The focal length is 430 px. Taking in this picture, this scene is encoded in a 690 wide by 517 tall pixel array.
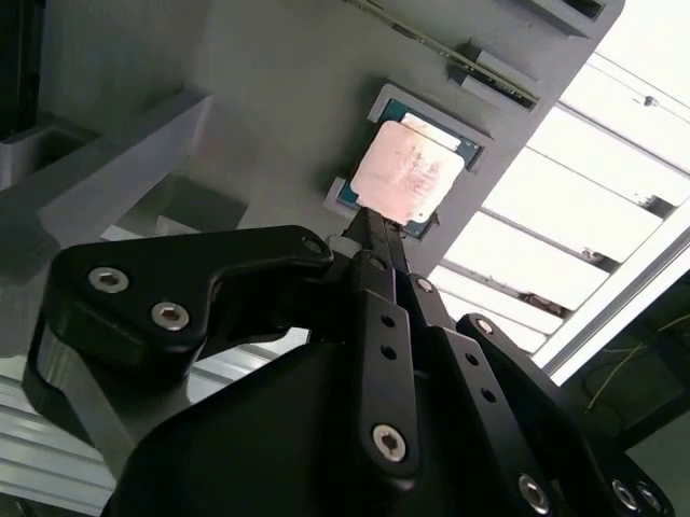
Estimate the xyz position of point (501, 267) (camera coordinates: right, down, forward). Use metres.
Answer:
(0.092, 0.007, 0.249)

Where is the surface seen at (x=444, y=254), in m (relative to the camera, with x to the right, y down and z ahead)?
(0.056, -0.001, 0.238)

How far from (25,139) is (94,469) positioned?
1.076ft

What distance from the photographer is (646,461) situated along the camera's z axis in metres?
1.540

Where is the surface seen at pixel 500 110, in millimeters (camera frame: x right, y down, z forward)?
(72, -67, 193)

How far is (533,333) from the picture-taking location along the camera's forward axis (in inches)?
10.80

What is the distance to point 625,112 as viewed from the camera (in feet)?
0.658

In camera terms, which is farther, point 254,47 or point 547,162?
point 547,162

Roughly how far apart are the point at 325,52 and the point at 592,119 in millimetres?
131

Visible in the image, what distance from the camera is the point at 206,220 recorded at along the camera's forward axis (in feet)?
0.661

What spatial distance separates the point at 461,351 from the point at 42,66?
0.724 feet

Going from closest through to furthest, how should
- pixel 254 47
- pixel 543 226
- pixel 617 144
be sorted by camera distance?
1. pixel 254 47
2. pixel 617 144
3. pixel 543 226

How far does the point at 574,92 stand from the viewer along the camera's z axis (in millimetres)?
196

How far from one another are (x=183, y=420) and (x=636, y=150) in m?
0.238

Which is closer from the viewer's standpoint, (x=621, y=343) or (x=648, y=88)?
(x=648, y=88)

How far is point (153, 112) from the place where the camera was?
162 millimetres

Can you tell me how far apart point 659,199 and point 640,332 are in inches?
51.74

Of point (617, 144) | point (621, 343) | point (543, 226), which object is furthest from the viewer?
point (621, 343)

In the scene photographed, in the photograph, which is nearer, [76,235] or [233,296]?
[233,296]

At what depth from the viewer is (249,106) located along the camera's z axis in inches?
7.83

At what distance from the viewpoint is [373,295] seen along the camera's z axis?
0.330 feet

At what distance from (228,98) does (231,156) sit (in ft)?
0.092

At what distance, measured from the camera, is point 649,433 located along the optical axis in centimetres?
152.5
